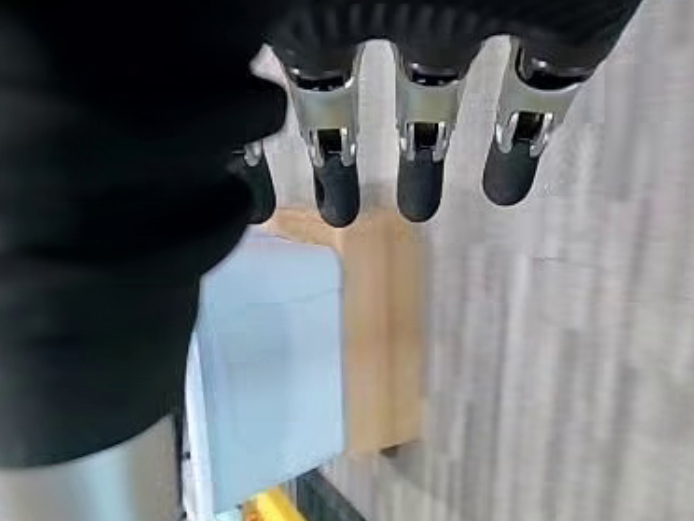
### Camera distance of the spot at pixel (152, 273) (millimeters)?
60 mm

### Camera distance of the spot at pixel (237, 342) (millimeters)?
847 mm

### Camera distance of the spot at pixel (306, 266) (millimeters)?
877 mm

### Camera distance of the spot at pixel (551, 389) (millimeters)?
765 mm

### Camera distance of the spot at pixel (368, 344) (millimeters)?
956 mm

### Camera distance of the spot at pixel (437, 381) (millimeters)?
973 mm

